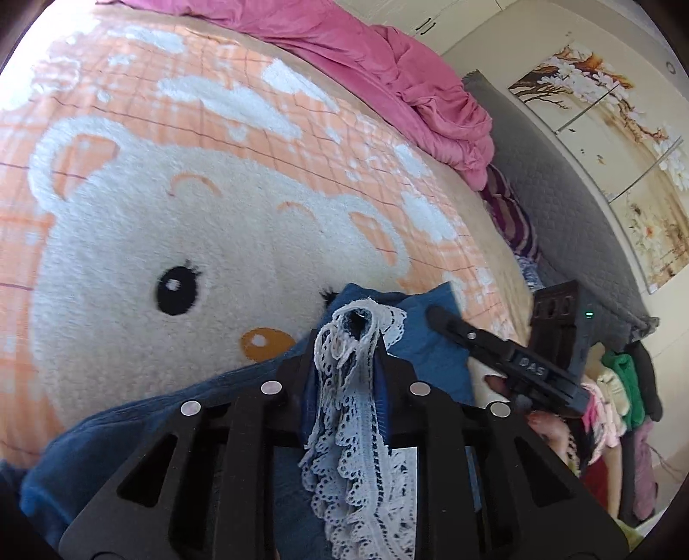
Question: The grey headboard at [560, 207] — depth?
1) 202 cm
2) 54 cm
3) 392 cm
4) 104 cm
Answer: 4)

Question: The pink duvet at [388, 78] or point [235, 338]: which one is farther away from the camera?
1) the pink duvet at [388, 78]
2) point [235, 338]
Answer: 1)

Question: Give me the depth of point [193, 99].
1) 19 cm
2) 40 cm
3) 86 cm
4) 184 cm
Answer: 1)

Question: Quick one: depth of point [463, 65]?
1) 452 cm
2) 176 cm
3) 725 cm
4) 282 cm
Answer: 2)

